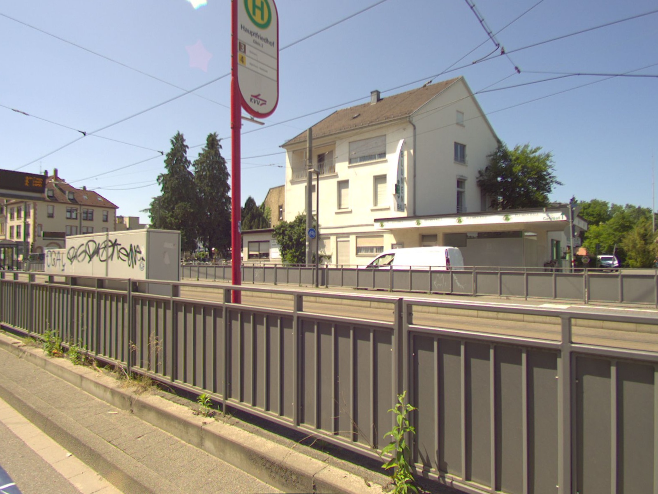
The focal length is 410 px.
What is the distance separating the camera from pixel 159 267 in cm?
383

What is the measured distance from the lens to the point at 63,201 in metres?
71.9

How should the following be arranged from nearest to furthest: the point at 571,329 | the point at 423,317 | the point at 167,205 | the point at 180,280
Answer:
the point at 180,280, the point at 571,329, the point at 423,317, the point at 167,205

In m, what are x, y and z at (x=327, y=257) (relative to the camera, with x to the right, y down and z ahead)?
(-0.13, 0.77, 29.88)

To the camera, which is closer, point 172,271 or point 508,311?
point 172,271

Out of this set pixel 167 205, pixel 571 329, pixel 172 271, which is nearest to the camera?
pixel 172 271

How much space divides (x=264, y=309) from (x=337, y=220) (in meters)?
18.2

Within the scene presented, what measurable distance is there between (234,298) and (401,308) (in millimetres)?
6563

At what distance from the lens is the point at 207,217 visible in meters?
51.8

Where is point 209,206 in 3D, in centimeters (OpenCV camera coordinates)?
(-1457, -481, 4924)

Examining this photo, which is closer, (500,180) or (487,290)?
(487,290)

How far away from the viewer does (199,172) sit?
2003 inches

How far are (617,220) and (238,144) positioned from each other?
7425 cm

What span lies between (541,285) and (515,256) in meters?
11.5

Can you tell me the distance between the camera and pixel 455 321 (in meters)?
9.84

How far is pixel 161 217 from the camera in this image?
4432 centimetres

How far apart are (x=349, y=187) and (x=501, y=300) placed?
18.1 metres

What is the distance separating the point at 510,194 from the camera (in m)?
30.5

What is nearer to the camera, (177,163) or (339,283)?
(339,283)

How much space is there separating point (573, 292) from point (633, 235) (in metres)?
60.6

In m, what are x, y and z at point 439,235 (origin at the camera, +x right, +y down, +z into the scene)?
(6.54, -0.65, 25.17)

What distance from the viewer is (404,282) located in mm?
14414

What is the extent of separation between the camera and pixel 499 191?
29712 millimetres
